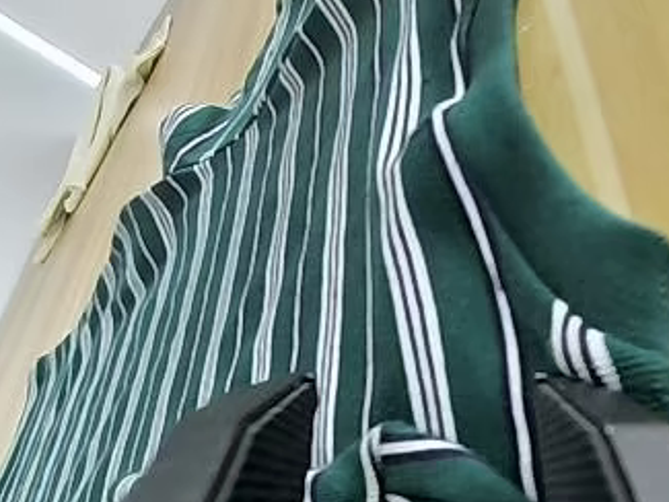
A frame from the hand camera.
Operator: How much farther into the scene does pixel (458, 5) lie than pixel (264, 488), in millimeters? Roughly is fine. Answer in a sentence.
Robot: Behind pixel (264, 488), at a greater camera distance, sits pixel (458, 5), by 119 millimetres.
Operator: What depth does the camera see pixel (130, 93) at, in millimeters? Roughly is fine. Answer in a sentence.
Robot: Along the camera's viewing axis, pixel (130, 93) is 768 millimetres out.
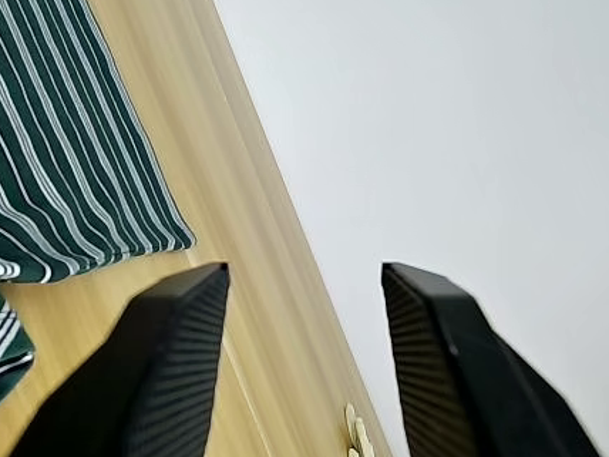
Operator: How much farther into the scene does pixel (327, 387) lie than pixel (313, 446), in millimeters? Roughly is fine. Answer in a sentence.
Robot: Behind pixel (313, 446), at a greater camera distance, sits pixel (327, 387), by 106 millimetres.
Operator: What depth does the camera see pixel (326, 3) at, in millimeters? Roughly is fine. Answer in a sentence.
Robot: Along the camera's viewing axis, pixel (326, 3) is 644 millimetres out.
